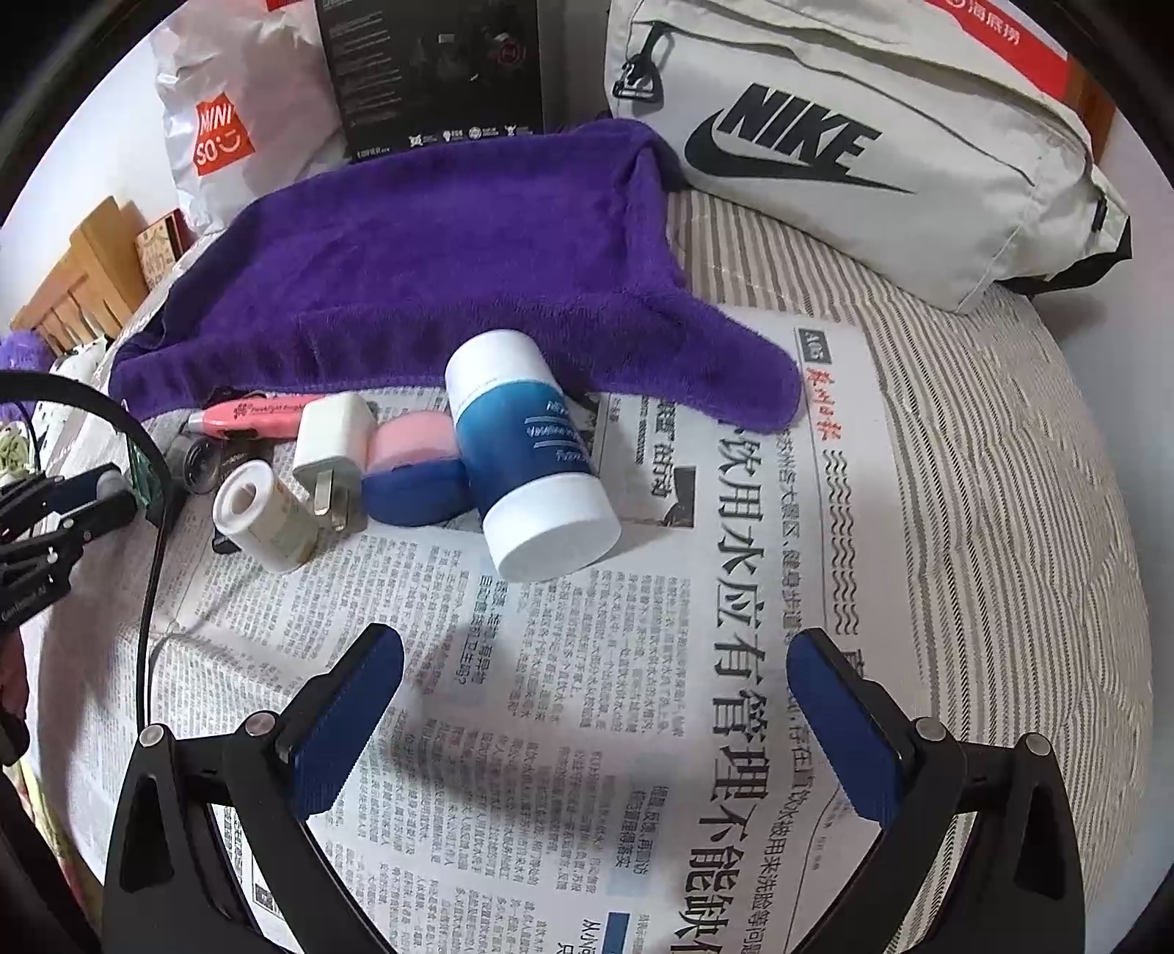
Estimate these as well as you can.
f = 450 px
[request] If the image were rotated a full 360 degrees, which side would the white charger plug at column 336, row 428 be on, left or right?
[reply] left
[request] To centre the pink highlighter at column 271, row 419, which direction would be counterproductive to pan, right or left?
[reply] right
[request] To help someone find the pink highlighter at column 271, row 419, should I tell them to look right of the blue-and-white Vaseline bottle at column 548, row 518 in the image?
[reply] no
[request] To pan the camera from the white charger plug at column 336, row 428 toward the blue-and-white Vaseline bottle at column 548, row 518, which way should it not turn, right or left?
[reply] left
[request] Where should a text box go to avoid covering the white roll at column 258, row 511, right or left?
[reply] right
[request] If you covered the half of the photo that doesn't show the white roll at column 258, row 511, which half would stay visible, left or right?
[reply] left
